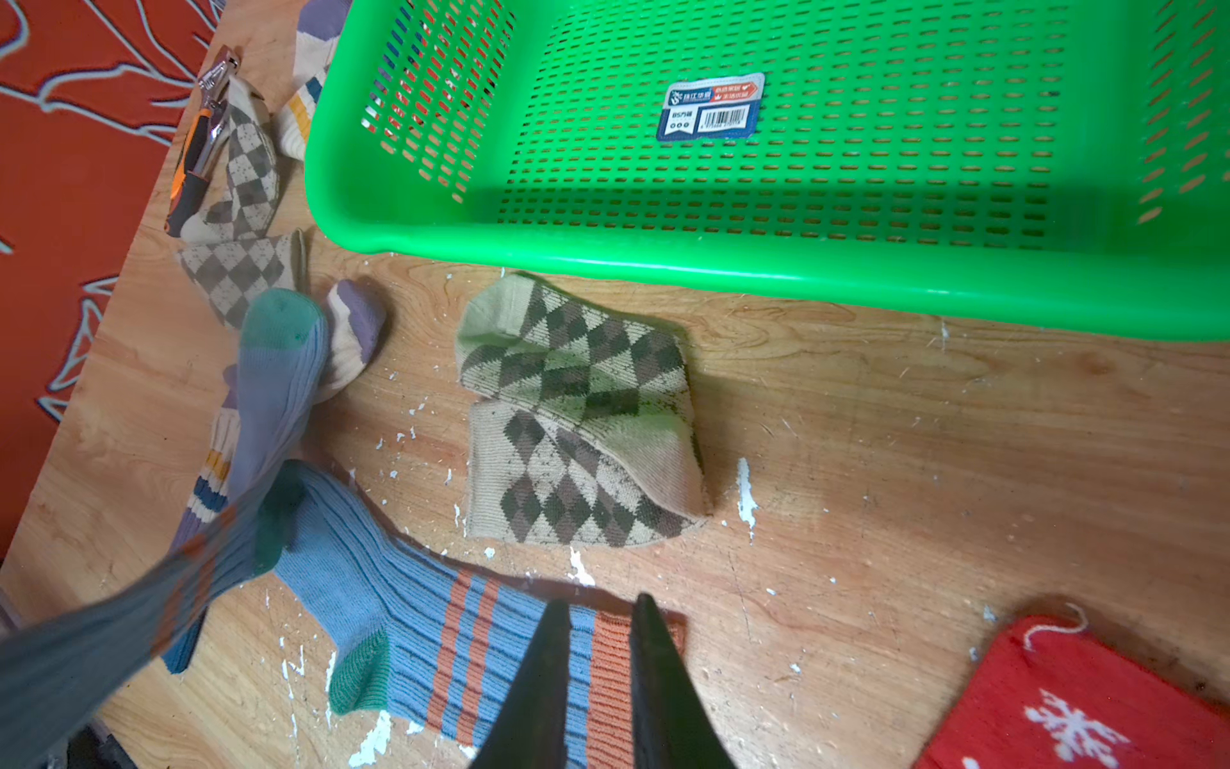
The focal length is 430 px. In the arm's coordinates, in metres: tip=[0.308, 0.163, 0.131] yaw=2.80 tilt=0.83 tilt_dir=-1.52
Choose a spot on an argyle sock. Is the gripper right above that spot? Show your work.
Argyle sock: at (621, 446)
Where the gripper would land: (701, 565)
Offset right in the image ≈ -0.019 m
Offset up in the image ≈ 0.045 m
Image right, in the arm's axes = (cos(yaw), sin(yaw)) = (cos(2.80), sin(2.80)) = (-0.942, 0.335)
Image up, in the arm's axes = (-sin(yaw), cos(yaw)) = (-0.335, -0.942)
Move = offset right * image right + offset up * image up = -0.019 * (-0.942, 0.335) + 0.045 * (-0.335, -0.942) = (0.003, -0.049) m
Target = tip + move = (0.308, 0.163) + (0.003, -0.049) = (0.311, 0.114) m
Length of the move = sqrt(0.003^2 + (-0.049)^2) = 0.049 m
Lined up (within 0.02 m)? 0.049 >= 0.02, so no
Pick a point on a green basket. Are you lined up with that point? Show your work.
Green basket: at (984, 164)
Where the gripper would land: (701, 565)
Offset right in the image ≈ 0.133 m
Offset up in the image ≈ 0.159 m
Image right, in the arm's axes = (cos(yaw), sin(yaw)) = (cos(2.80), sin(2.80)) = (-0.942, 0.335)
Image up, in the arm's axes = (-sin(yaw), cos(yaw)) = (-0.335, -0.942)
Move = offset right * image right + offset up * image up = 0.133 * (-0.942, 0.335) + 0.159 * (-0.335, -0.942) = (-0.179, -0.105) m
Target = tip + move = (0.308, 0.163) + (-0.179, -0.105) = (0.129, 0.058) m
Length of the move = sqrt((-0.179)^2 + (-0.105)^2) = 0.208 m
Lined up (within 0.02 m)? 0.208 >= 0.02, so no
